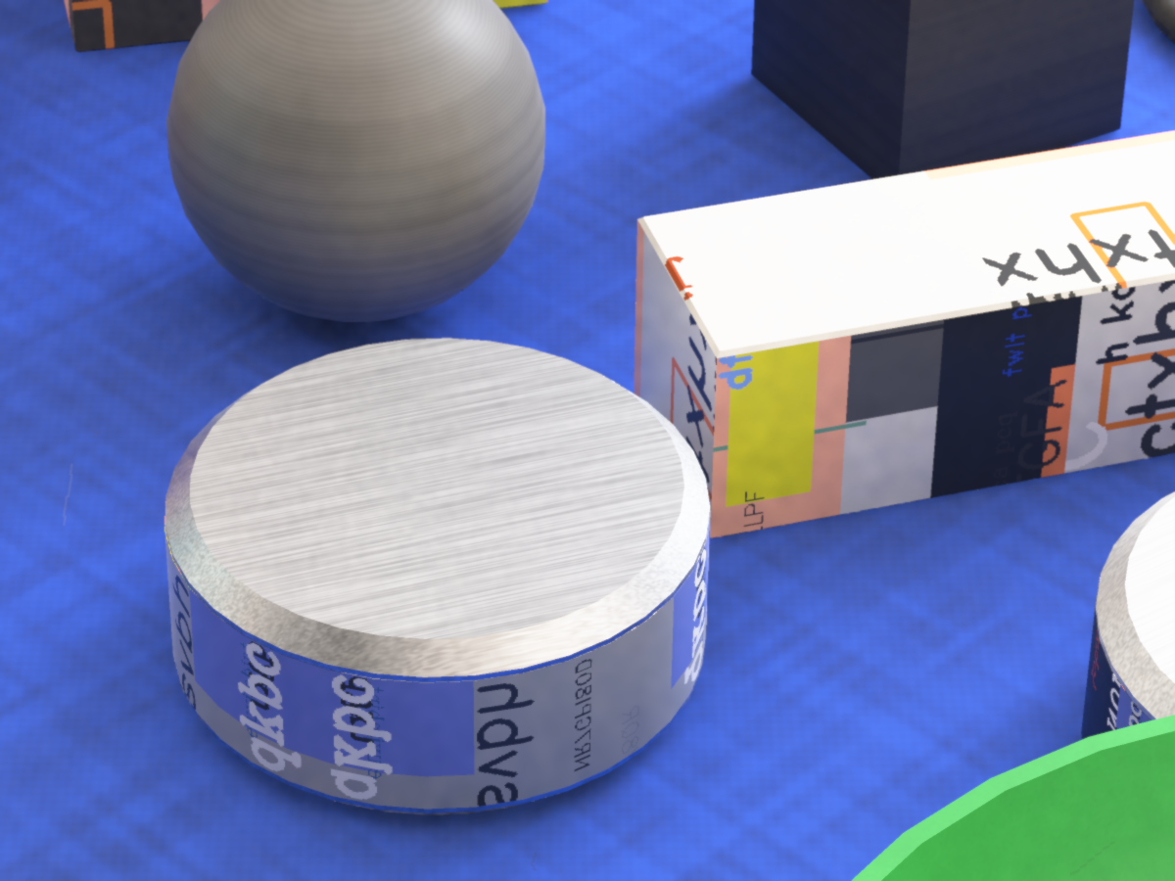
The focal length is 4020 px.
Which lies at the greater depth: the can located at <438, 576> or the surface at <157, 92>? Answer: the surface at <157, 92>
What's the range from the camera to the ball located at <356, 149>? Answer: about 67.6 cm
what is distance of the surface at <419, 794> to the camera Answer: about 60.8 cm
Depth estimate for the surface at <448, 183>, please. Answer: about 68.3 cm
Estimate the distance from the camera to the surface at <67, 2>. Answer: about 80.1 cm
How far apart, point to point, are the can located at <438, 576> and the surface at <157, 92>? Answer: about 20.6 cm
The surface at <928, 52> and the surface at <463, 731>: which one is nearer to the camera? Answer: the surface at <463, 731>
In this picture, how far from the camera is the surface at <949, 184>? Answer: about 68.9 cm
